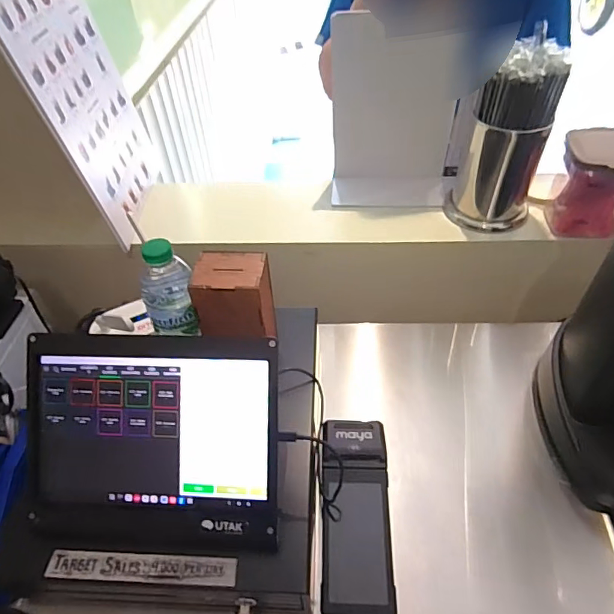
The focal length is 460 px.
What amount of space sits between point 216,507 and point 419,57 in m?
0.85

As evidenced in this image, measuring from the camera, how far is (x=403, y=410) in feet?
4.78

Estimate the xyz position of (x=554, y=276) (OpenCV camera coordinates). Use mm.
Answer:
(434, -53, 827)

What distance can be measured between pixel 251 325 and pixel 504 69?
48.8cm

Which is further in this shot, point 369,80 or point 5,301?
point 369,80

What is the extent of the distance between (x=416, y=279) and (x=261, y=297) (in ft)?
1.38

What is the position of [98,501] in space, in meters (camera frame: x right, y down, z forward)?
(-0.210, 0.196, 0.460)

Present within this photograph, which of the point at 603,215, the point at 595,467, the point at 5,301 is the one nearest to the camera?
the point at 595,467

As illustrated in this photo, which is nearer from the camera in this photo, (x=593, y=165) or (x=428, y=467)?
(x=593, y=165)

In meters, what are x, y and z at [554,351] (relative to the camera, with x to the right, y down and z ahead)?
(0.344, 0.063, 0.654)

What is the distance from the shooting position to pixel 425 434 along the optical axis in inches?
53.33

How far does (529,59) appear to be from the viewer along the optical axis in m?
0.64

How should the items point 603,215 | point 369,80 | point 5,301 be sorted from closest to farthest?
point 5,301 < point 603,215 < point 369,80

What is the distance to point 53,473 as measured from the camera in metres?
0.46

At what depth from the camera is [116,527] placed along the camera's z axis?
1.528 ft

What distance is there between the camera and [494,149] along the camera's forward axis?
0.73 m

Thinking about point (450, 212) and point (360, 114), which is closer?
point (450, 212)

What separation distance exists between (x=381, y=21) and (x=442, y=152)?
0.26 m

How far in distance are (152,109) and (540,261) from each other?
920mm

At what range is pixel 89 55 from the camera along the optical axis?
31.26 inches

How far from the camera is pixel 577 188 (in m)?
0.73

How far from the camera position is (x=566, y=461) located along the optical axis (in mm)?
597

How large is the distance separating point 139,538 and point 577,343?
1.874 feet
